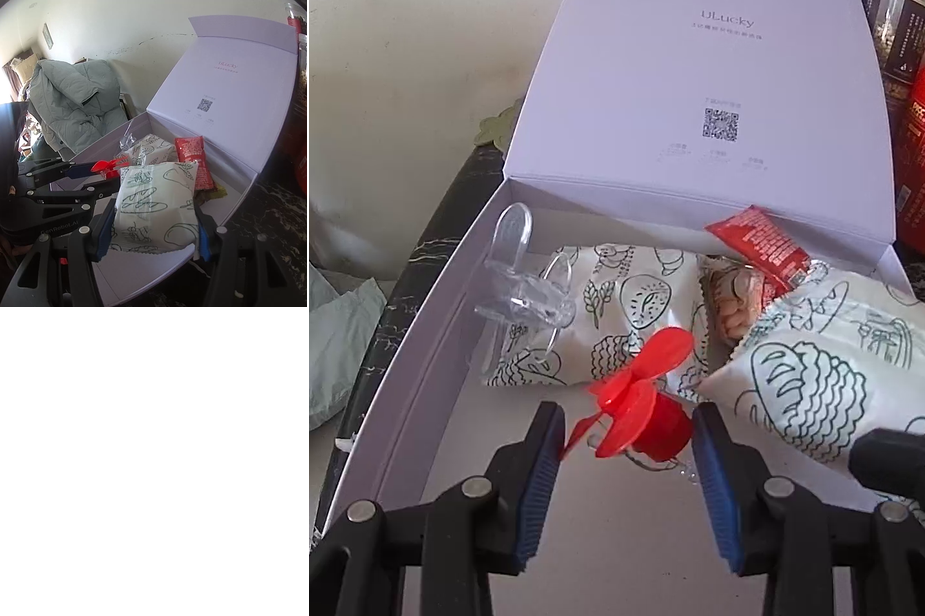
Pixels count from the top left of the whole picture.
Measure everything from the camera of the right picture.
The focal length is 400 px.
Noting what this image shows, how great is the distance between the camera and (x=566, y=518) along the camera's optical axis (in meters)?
0.147

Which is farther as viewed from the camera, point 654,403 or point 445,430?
point 445,430

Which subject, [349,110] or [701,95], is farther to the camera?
[349,110]

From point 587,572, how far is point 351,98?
58.8cm

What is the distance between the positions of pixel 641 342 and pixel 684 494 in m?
0.069

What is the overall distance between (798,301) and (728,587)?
0.388ft

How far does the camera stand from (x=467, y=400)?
0.579ft

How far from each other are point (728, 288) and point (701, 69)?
0.130 meters

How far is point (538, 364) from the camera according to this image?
0.164m

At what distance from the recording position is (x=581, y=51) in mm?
203

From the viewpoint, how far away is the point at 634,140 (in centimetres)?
19.6

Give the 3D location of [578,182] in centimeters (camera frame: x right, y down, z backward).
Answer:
(-2.0, -6.5, -19.9)

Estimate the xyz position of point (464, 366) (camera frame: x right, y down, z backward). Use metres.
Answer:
(-0.074, 0.028, -0.181)

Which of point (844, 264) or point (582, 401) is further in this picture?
point (844, 264)

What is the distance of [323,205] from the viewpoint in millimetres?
535

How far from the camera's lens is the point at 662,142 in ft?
0.639

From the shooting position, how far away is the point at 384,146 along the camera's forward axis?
459 millimetres
